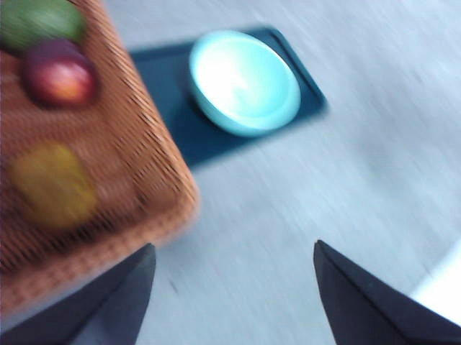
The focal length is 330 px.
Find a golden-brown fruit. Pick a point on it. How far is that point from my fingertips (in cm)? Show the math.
Where the fingertips would meet: pixel (238, 251), depth: about 12.3 cm
Golden-brown fruit: pixel (50, 185), depth: about 24.4 cm
Ahead = object depth - fingertip depth = 24.4 - 12.3 = 12.1 cm
Right of the fingertips: about -13.9 cm
Down from the fingertips: about -2.0 cm
Straight-line distance = sqrt(ahead^2 + right^2 + down^2) = sqrt(12.1^2 + (-13.9)^2 + (-2.0)^2) = 18.5 cm
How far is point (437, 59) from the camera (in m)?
0.64
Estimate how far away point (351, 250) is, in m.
0.39
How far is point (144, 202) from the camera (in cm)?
30.6
